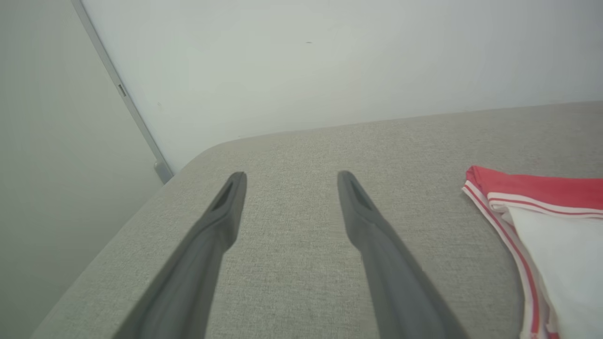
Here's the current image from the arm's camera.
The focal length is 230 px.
Prompt: Which one is closer to the lens, the point at 462,316 or the point at 288,126, in this image?
Response: That's the point at 462,316.

Prompt: Roughly how far is the point at 519,186 from the point at 335,152 in the actual scene (centimeters)?
Response: Around 23.1 centimeters, point to point.

Prompt: For this image, determine the depth of the point at 335,152. [centimeters]
Response: Approximately 37.9 centimeters.

Prompt: The point at 403,195 vs the point at 150,52: is the first one farther from the camera? (Y/N)
Response: N

Prompt: Say the depth of the point at 304,193. [centimeters]
Response: 30.4 centimeters from the camera.

Prompt: Please give distance of the point at 288,126 from the point at 304,193. [centimeters]
Response: It comes to 43.0 centimeters.

Prompt: Can you tell how far the point at 519,186 is from the camera (centimeters)?
Response: About 21.1 centimeters from the camera.

Prompt: Please give distance of the point at 403,195 from the point at 462,316. [centimeters]
Response: It comes to 12.6 centimeters.

